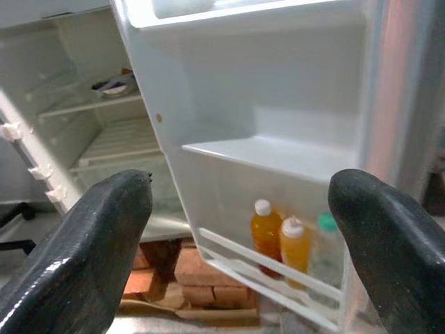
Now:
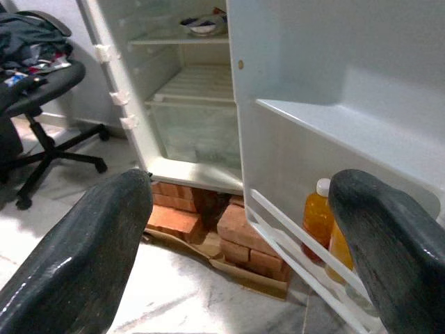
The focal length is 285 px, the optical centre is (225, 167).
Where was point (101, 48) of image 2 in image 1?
[9, 127]
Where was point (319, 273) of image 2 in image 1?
[282, 287]
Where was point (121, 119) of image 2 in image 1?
[47, 193]
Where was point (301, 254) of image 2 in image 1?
[261, 275]
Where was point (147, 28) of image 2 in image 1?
[57, 98]
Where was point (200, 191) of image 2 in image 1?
[149, 244]
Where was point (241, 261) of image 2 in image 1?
[207, 303]
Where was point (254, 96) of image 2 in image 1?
[179, 143]
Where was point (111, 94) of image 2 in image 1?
[30, 170]
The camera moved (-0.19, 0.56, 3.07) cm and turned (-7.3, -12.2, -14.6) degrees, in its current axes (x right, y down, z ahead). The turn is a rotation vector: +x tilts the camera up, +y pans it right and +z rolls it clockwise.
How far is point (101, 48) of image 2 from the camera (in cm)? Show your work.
In image 1: (9, 127)
Lens distortion: small
Without the rotation = (9, 127) rotated by (7.3, 12.2, 14.6) degrees = (105, 55)
Disparity in y = 55 - 48 = 7 px, too small to triangulate
Depth by eye ~ 69.9 cm
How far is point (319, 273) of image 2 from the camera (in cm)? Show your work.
In image 1: (282, 287)
Lens distortion: small
Without the rotation = (282, 287) rotated by (7.3, 12.2, 14.6) degrees = (315, 270)
Disparity in x = 315 - 319 = -4 px, too small to triangulate
Depth by eye ~ 54.7 cm
